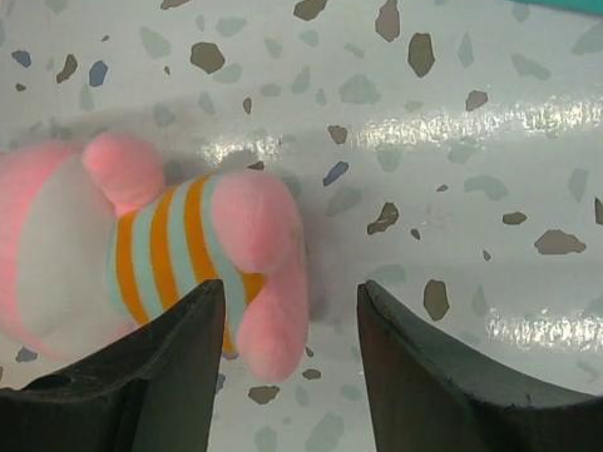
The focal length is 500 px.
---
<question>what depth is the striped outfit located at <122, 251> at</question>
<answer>213 mm</answer>
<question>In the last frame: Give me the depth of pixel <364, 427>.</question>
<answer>261 mm</answer>
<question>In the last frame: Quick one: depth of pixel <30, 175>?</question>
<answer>206 mm</answer>
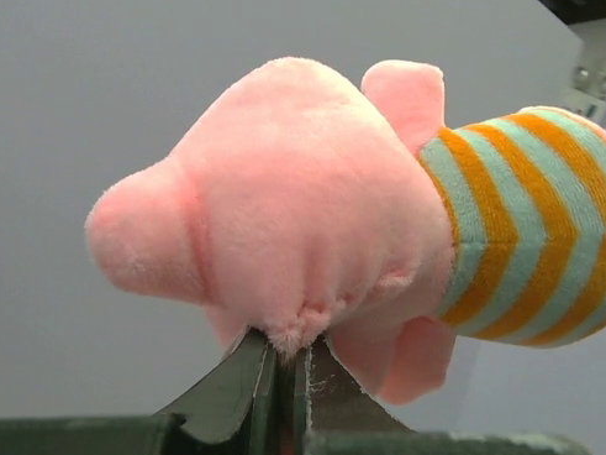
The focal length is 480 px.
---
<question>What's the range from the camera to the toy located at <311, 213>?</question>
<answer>109 mm</answer>
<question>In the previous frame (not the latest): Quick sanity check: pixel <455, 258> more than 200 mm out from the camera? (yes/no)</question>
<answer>yes</answer>
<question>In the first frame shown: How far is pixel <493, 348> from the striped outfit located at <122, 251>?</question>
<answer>180 mm</answer>
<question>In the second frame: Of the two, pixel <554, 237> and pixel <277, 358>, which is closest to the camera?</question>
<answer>pixel <277, 358></answer>
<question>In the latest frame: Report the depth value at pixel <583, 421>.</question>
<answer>868 mm</answer>
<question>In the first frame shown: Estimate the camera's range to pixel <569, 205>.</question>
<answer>225 mm</answer>
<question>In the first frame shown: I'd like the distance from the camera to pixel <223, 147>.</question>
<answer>268 mm</answer>
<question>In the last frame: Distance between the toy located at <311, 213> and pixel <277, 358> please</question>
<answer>33 mm</answer>
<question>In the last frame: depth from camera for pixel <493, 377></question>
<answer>1048 mm</answer>
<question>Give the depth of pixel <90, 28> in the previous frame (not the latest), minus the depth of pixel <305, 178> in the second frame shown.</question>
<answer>174 mm</answer>
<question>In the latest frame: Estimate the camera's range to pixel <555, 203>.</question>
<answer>136 mm</answer>
